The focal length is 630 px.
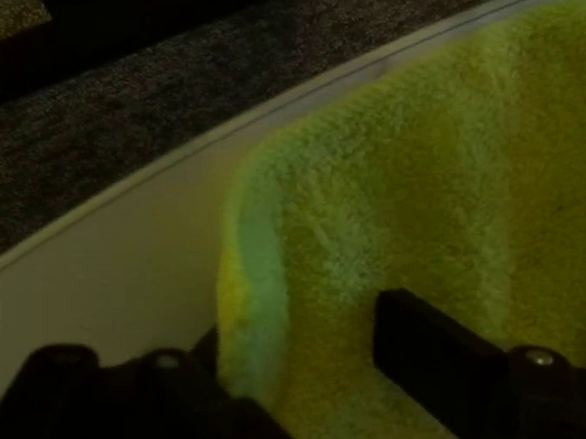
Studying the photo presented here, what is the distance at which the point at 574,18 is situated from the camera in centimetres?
17.0

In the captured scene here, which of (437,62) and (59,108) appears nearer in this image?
(437,62)

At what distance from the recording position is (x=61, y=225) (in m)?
0.15

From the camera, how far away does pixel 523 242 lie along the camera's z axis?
174 mm

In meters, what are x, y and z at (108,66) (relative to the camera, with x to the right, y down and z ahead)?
(-0.251, -0.209, 0.836)

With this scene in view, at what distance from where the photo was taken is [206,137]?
15.8cm

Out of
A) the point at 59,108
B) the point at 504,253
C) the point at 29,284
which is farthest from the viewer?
the point at 59,108

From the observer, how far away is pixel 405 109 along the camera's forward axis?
0.527ft

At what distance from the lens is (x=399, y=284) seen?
0.17 metres

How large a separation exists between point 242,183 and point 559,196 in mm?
84

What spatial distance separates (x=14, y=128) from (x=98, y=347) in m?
0.76

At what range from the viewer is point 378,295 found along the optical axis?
162mm

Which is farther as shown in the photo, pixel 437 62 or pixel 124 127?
pixel 124 127

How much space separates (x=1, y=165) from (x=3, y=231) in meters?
0.09

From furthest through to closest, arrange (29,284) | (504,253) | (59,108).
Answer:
(59,108) → (504,253) → (29,284)

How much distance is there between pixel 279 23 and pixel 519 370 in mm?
817

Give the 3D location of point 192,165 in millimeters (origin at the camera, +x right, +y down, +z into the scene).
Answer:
(-25, -13, 155)

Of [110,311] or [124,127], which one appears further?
[124,127]

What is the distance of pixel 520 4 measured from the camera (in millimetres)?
174

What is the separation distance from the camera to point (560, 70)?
173 mm

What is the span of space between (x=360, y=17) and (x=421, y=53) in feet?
2.59

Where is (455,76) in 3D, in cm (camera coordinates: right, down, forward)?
(3.9, -3.5, 16.3)
